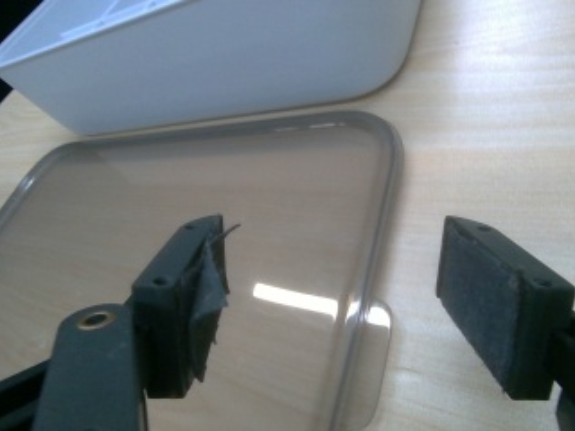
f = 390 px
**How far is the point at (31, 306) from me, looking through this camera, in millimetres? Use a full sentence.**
The point at (31, 306) lies at roughly 240 mm from the camera.

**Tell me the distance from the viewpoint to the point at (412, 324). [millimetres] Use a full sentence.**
The depth at the point at (412, 324) is 142 mm.

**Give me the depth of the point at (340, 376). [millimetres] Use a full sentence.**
The depth at the point at (340, 376) is 143 mm.

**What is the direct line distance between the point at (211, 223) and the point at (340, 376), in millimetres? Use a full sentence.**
The distance from the point at (211, 223) to the point at (340, 376) is 85 mm.

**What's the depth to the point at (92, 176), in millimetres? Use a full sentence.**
Measured from the camera, the point at (92, 176) is 295 mm away.

